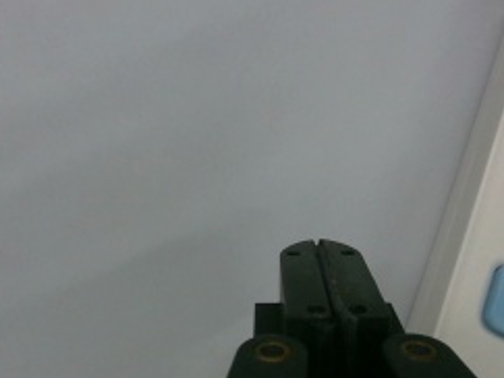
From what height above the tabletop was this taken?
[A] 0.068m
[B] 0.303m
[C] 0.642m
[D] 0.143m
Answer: D
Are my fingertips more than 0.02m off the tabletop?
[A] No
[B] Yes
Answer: B
